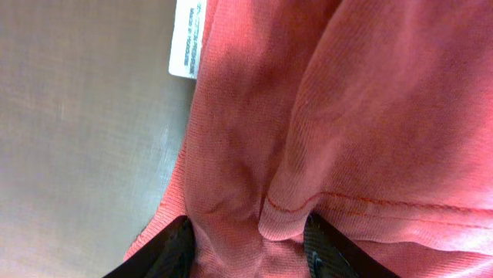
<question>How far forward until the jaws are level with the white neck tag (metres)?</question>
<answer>About 0.016 metres, forward only.</answer>
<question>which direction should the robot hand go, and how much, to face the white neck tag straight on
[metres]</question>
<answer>Translate 0.019 metres left and 0.066 metres up.</answer>
